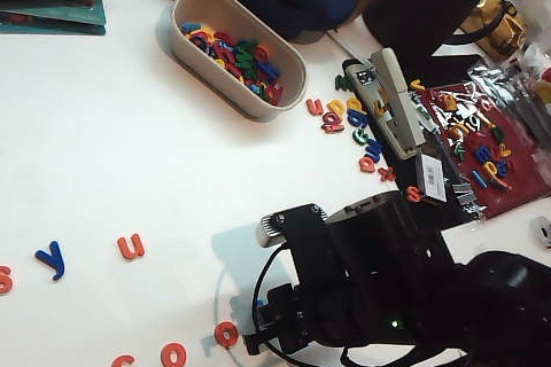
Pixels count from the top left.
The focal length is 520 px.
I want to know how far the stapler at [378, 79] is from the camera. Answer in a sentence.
The stapler at [378, 79] has a depth from the camera of 76.3 centimetres.
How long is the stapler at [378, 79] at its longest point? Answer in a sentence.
The overall length of the stapler at [378, 79] works out to 16.3 centimetres.
